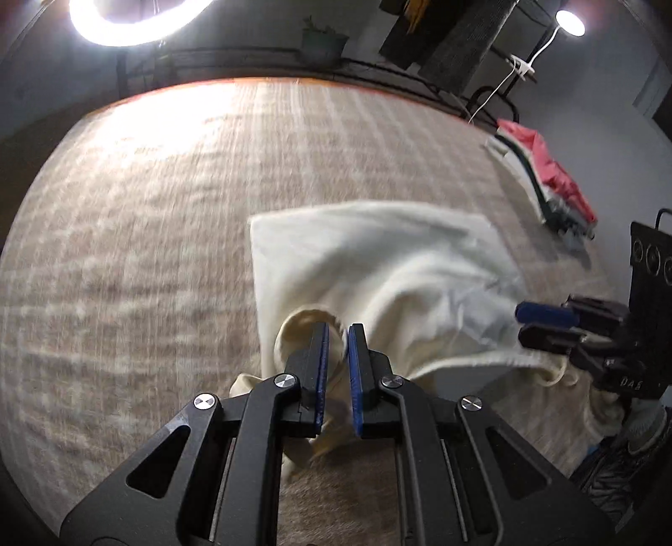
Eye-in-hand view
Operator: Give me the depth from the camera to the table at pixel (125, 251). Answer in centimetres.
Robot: 14.8
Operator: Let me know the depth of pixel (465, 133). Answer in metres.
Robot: 0.398
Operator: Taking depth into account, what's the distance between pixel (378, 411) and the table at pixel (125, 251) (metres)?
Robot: 0.198
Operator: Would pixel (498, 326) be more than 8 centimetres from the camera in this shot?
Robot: Yes
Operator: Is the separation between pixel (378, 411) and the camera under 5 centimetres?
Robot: No
